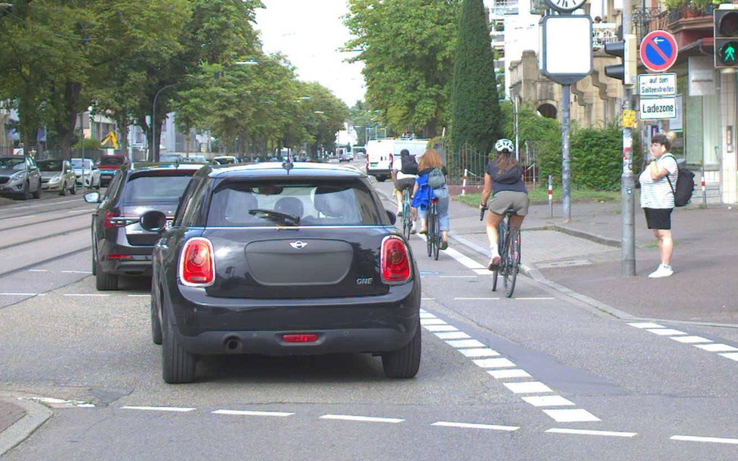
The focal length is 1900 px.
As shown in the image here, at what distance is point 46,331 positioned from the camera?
1624 centimetres

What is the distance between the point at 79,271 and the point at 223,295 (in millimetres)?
13126

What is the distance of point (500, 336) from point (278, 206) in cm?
425

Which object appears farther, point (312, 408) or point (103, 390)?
point (103, 390)

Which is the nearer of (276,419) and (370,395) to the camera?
(276,419)

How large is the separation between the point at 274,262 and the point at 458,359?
9.19 ft

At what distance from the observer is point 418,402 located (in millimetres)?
11696

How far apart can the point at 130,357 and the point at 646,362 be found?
12.4 feet

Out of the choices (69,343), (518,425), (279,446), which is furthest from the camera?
(69,343)

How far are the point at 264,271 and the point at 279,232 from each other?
0.27 m

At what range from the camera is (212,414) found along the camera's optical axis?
1106 centimetres

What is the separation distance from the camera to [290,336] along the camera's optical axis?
459 inches

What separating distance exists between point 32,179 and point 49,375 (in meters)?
57.3

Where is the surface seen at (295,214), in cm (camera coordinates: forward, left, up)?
(1218, 47, 10)

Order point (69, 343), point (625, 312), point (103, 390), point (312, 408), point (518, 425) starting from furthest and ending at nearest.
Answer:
point (625, 312), point (69, 343), point (103, 390), point (312, 408), point (518, 425)

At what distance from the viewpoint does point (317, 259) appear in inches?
463

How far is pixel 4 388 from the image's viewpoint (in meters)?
12.2

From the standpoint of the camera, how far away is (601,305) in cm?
1927

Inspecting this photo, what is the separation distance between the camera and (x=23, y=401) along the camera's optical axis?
11.6 m

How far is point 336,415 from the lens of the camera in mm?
11040

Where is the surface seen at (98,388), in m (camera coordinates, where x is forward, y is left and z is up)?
(12.33, 1.74, -1.01)

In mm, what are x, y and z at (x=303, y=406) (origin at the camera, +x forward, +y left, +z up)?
(11411, 392, -1044)

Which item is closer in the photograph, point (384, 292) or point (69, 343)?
point (384, 292)
